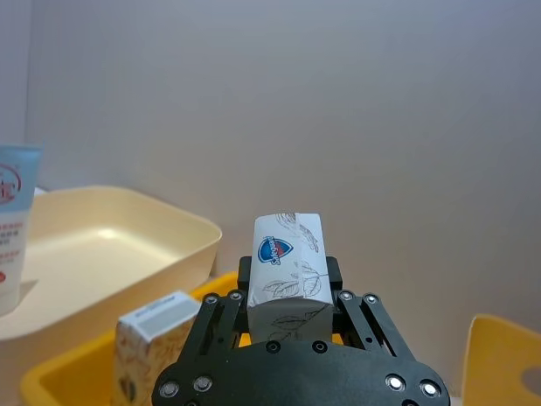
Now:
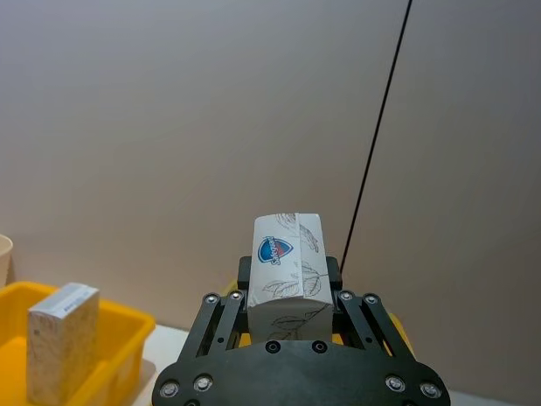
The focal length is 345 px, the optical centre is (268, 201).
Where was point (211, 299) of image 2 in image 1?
on the gripper
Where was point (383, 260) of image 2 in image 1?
out of view
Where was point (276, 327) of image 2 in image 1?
moved
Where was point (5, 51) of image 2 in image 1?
[243, 50]
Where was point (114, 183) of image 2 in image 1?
[326, 184]
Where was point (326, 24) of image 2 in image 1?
out of view
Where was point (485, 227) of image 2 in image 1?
out of view
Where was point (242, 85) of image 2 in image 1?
[506, 78]
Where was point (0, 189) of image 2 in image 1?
[216, 180]
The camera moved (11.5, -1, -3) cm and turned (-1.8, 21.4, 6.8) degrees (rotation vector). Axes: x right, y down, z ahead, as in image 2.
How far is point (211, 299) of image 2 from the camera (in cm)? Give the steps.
Same point in image 1: it moves with the camera, so can't triangulate
Estimated depth ≈ 14.7 cm
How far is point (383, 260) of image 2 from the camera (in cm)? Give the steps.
Same point in image 1: out of view, so can't triangulate
Estimated depth ≈ 45.8 cm
